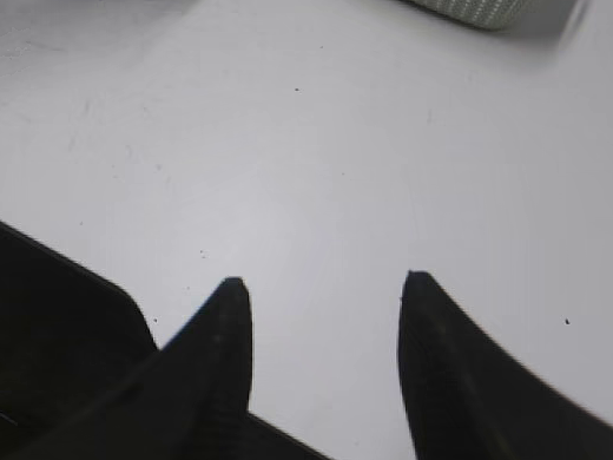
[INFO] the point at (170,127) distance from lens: 39cm
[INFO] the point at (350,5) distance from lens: 46cm
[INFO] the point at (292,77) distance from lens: 42cm
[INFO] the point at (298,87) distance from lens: 41cm
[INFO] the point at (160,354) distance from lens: 9cm
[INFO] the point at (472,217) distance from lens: 37cm
